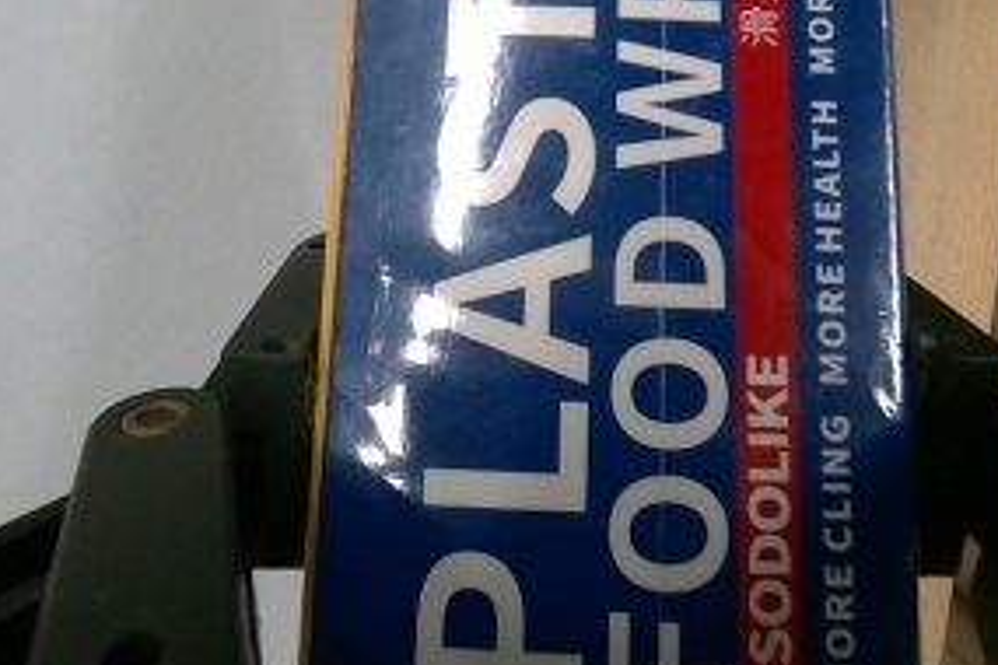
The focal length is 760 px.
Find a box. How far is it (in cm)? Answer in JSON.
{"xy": [614, 505], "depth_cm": 6.0}
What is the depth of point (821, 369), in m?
0.060
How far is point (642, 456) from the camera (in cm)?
6.0
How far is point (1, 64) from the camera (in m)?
0.174
